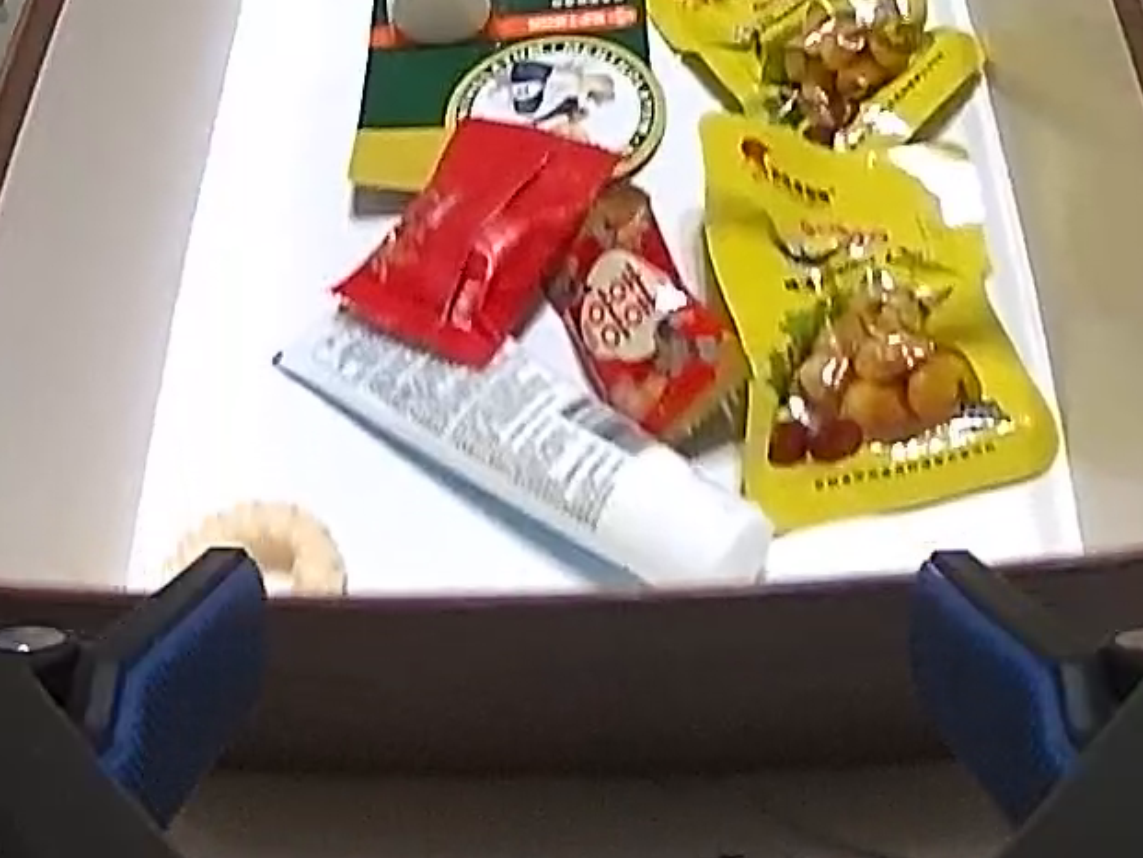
Query: If the photo were a map with north at the top, would the green packet at column 516, row 83 be north of the red sachet at column 479, row 231?
Result: yes
Query: If a horizontal line swept down the image from its top edge, which would it touch first, the white tube at column 543, row 452 or the red sachet at column 479, row 231?
Result: the red sachet
